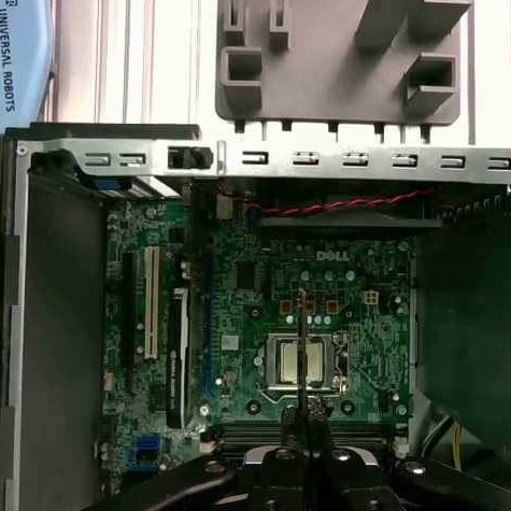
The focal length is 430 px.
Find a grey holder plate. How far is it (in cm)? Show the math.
Location: (335, 58)
Opposite edges: (218, 59), (457, 59)
Span in pixels = 457 - 218 = 239 px
Physical span ≈ 18.1 cm
Distance = focal length · physical span / span in pixels = 430 · 18.1 / 239 = 32.6 cm
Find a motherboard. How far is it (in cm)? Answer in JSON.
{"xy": [200, 328], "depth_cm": 29.7}
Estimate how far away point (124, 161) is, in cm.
18.4
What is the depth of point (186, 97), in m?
0.358
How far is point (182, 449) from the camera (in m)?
0.334
